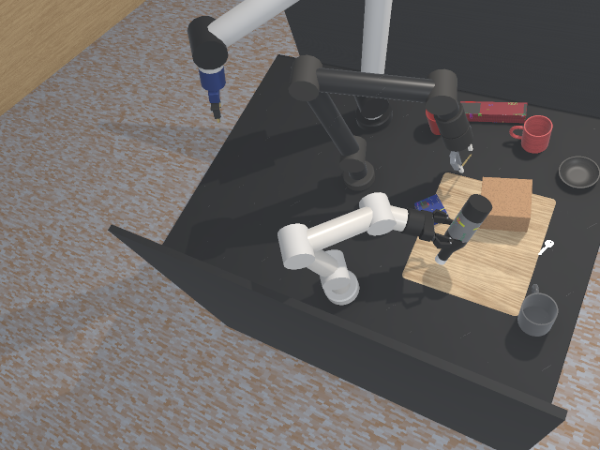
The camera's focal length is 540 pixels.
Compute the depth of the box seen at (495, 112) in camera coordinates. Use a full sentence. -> The box seen at (495, 112) lies at roughly 5.4ft from the camera.
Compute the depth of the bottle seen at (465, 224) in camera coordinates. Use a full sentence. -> The bottle seen at (465, 224) lies at roughly 4.3ft from the camera.
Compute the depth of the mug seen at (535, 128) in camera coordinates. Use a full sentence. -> The mug seen at (535, 128) lies at roughly 5.2ft from the camera.
